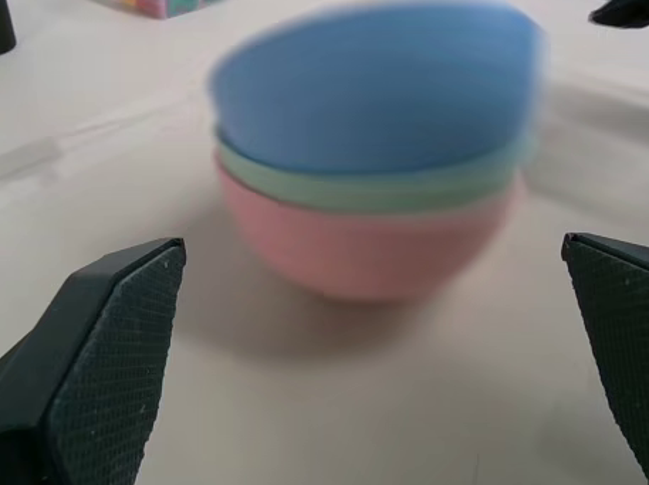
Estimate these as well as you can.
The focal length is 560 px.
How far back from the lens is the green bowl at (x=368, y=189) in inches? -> about 7.4 inches
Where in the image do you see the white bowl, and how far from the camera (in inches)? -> no white bowl in this image
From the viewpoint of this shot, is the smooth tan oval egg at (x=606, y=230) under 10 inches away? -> not in this picture
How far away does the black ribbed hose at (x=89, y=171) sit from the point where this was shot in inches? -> black ribbed hose not found
